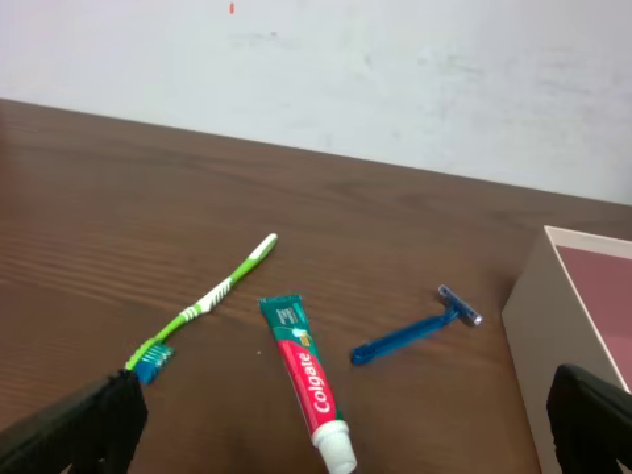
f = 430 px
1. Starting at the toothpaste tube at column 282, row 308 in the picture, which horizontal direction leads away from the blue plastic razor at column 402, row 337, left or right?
left
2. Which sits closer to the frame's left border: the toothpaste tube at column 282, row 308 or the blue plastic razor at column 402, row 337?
the toothpaste tube
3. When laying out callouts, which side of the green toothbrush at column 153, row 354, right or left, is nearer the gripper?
right
